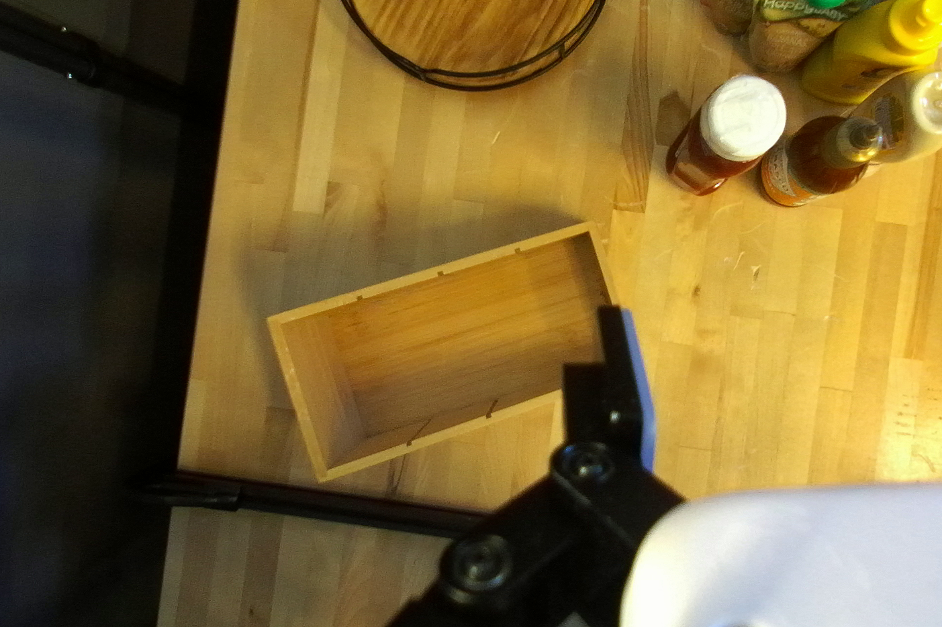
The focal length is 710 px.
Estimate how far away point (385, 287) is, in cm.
52.4
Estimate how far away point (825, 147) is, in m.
0.477
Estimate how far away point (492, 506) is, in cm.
61.8
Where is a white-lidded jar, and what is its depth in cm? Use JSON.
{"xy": [745, 119], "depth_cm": 46.4}
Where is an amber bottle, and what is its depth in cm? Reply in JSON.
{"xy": [826, 161], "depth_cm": 48.4}
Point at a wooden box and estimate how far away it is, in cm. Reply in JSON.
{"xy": [437, 271], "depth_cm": 53.3}
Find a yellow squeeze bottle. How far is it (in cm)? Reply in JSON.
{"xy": [886, 44], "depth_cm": 48.7}
